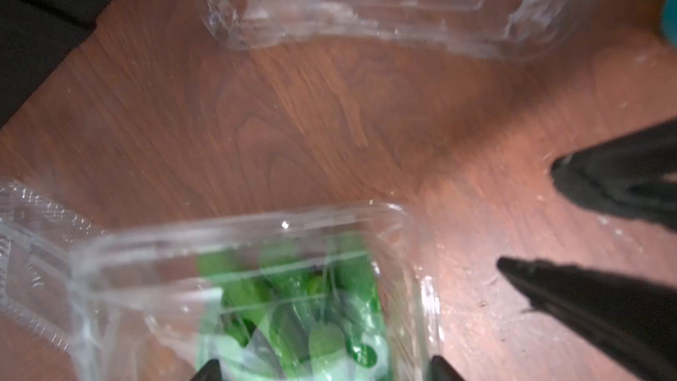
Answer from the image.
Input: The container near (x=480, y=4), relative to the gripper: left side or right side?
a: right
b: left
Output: a
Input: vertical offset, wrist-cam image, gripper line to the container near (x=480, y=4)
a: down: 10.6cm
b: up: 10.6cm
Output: b
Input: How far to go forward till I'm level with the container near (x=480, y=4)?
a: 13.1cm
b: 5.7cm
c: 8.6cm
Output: c
